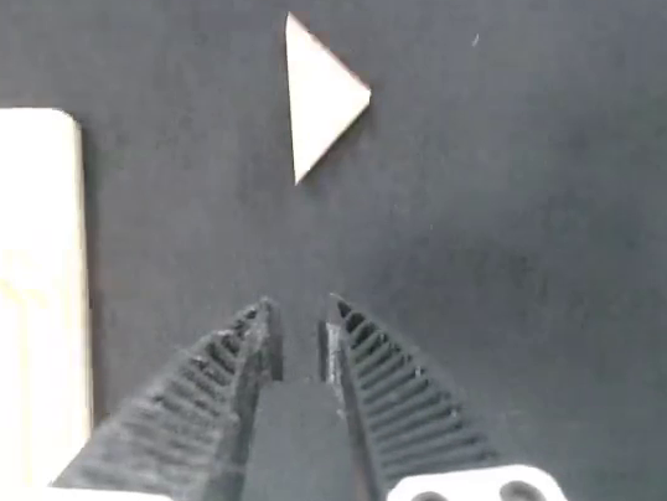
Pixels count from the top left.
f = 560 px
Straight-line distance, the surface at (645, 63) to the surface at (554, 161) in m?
~0.047 meters
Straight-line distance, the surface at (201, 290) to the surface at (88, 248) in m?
~0.037 meters
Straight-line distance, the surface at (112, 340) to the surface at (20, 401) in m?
~0.031 meters
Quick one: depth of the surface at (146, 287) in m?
~0.176 meters
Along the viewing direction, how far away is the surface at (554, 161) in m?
~0.187 meters
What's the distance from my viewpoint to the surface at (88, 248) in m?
~0.175 meters
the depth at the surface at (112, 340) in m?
~0.175 meters
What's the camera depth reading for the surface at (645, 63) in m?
~0.190 meters
